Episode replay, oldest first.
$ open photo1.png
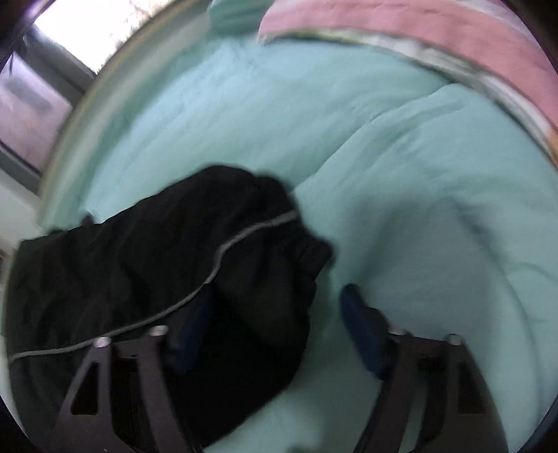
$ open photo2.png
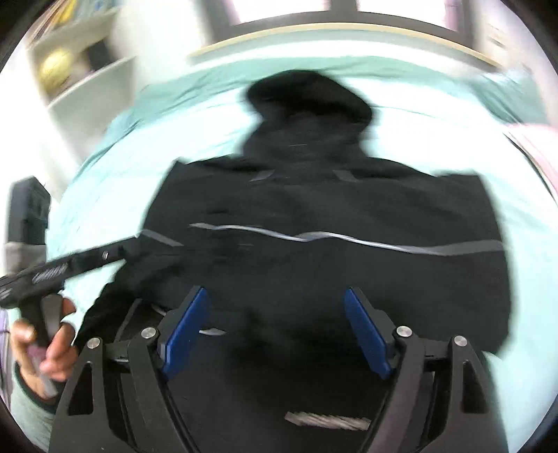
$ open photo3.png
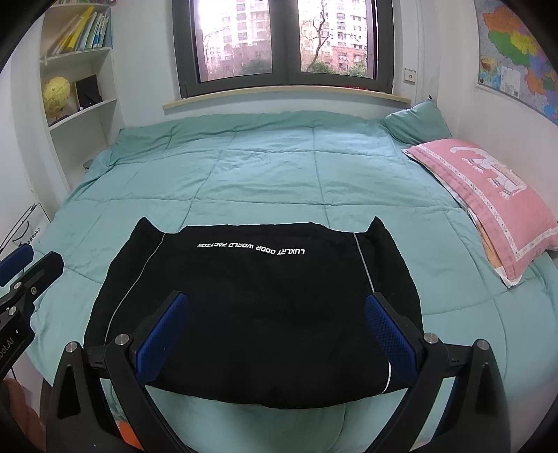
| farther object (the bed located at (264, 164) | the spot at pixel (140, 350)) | The bed located at (264, 164) |
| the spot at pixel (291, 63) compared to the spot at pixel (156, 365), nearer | The spot at pixel (156, 365) |
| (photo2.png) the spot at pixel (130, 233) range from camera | 0.31 m |
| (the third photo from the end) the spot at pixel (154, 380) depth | 0.05 m |
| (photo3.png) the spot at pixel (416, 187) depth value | 0.63 m |
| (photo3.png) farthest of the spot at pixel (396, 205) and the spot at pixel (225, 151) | The spot at pixel (225, 151) |
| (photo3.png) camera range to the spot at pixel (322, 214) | 0.53 m |
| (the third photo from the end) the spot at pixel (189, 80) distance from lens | 0.38 m |
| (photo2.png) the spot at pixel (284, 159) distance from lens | 0.32 m |
